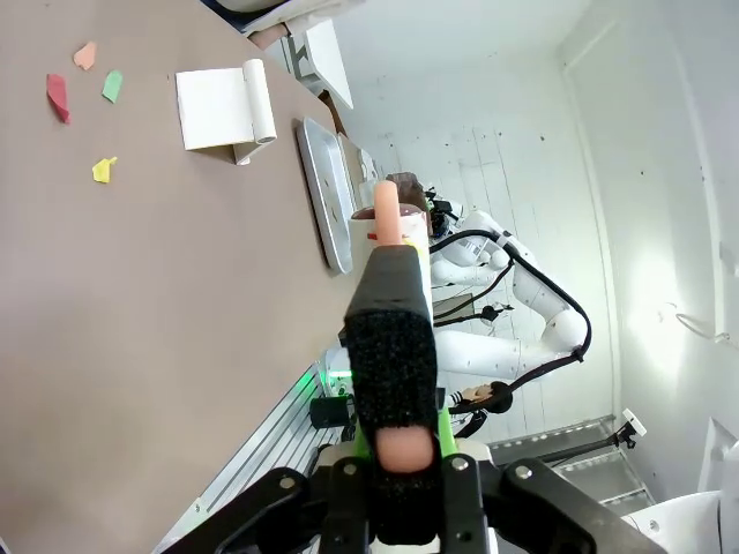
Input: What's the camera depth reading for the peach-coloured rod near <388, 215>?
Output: As far as I can tell, the peach-coloured rod near <388, 215> is 16 cm from the camera.
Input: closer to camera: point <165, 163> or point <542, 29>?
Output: Point <165, 163> and point <542, 29> differ in depth, and the closer of them is point <165, 163>.
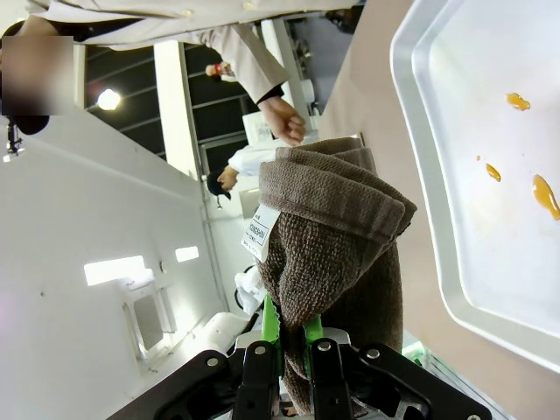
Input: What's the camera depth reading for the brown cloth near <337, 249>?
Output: As far as I can tell, the brown cloth near <337, 249> is 11 cm from the camera.
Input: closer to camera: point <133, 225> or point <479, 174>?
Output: Point <133, 225> and point <479, 174> differ in depth, and the closer of them is point <479, 174>.
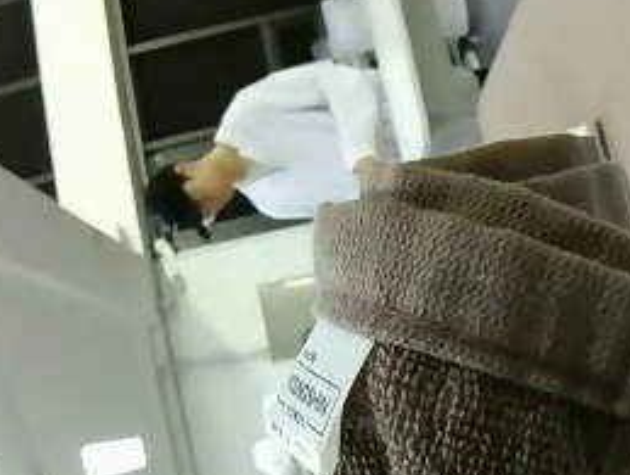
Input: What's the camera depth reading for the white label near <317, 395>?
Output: As far as I can tell, the white label near <317, 395> is 13 cm from the camera.
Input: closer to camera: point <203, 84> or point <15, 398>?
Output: Point <203, 84> and point <15, 398> differ in depth, and the closer of them is point <15, 398>.
